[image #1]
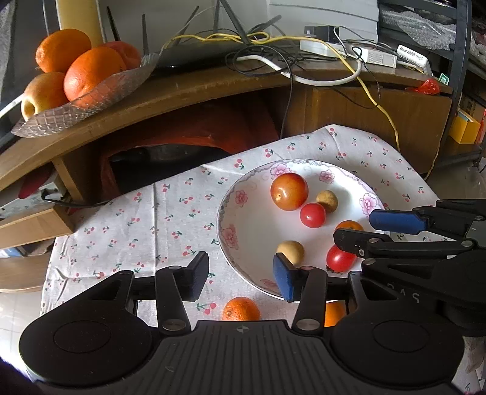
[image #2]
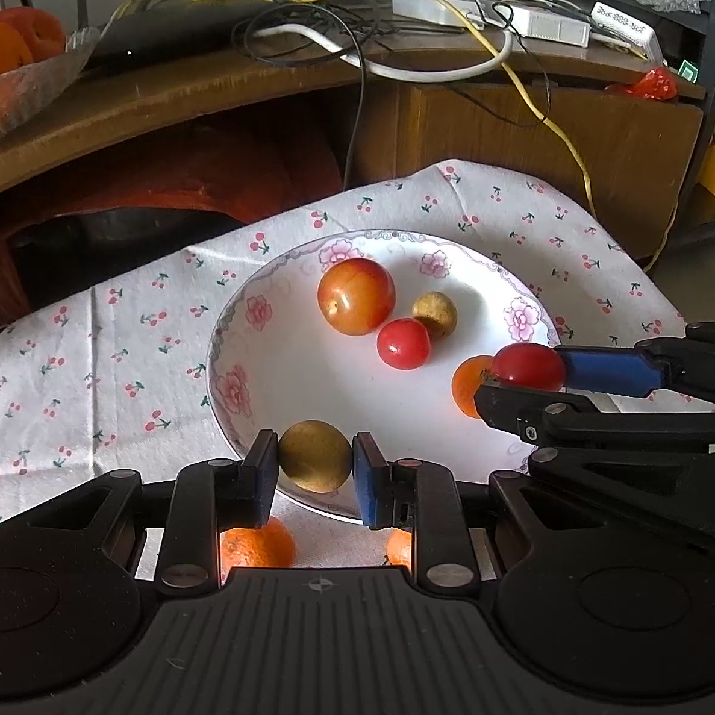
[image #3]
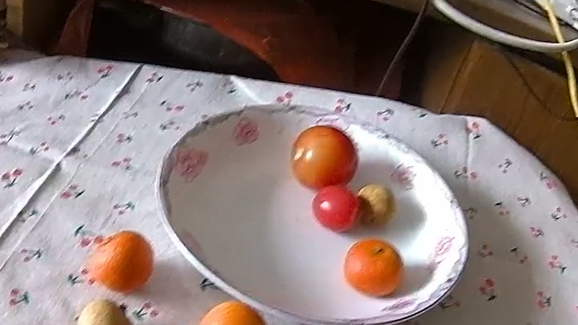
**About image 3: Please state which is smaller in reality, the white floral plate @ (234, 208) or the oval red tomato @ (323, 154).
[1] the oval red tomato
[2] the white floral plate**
1

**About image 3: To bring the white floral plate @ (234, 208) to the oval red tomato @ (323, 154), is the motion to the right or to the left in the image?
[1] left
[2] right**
2

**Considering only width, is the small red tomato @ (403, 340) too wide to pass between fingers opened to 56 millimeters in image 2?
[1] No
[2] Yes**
1

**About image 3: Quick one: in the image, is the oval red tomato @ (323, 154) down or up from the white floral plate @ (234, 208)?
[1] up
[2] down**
1

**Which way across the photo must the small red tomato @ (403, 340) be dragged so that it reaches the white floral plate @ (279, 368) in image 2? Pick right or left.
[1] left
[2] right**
1

